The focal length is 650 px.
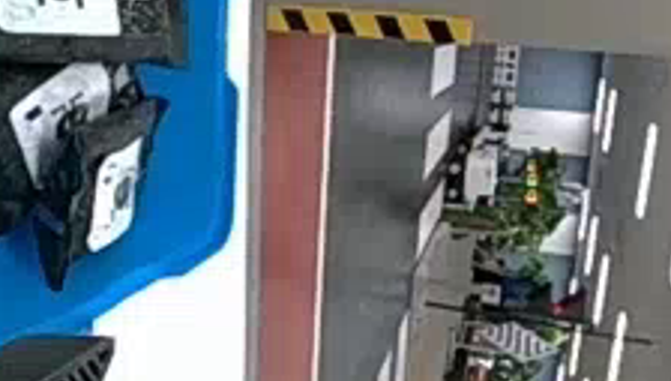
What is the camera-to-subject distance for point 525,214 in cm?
945.7

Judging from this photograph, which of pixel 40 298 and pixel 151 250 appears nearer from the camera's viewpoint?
pixel 40 298

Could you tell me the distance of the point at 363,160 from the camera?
443.2 centimetres

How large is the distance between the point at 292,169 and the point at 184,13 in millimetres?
2763

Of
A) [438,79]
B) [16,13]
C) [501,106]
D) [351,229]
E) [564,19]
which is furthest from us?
[501,106]

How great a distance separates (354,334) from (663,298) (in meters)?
3.986

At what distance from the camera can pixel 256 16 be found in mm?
2425

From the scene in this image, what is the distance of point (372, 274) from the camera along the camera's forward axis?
511.7 cm

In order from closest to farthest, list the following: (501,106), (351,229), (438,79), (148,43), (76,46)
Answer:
(76,46) < (148,43) < (351,229) < (438,79) < (501,106)

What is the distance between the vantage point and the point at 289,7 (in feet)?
8.094

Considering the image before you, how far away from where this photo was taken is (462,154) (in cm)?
1016.4

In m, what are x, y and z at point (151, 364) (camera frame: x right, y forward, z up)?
(-0.155, 0.557, -0.146)

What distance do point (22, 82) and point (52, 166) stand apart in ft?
0.153

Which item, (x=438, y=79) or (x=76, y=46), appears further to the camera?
(x=438, y=79)

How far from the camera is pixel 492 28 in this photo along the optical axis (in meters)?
2.265

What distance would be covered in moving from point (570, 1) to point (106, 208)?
7.013ft

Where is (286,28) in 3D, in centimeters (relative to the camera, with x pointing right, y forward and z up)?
(-19.3, 251.9, 63.7)

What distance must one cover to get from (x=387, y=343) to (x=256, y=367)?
10.895 feet

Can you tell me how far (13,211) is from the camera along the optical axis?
1.141 feet

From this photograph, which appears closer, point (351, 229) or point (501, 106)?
point (351, 229)

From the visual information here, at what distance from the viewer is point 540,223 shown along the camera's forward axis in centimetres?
952.9

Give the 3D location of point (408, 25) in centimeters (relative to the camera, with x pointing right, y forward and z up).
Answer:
(27.0, 234.8, 60.7)

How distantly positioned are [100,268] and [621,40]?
84.97 inches
